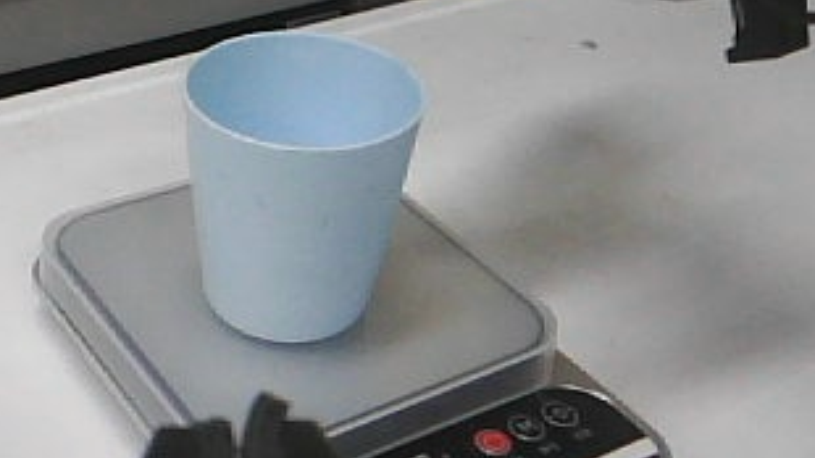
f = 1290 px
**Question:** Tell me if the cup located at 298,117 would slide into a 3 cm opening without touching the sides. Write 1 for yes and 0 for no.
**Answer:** 0

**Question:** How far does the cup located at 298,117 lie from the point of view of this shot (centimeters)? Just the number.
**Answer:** 44.4

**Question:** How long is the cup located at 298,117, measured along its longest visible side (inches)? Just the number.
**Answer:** 4.0

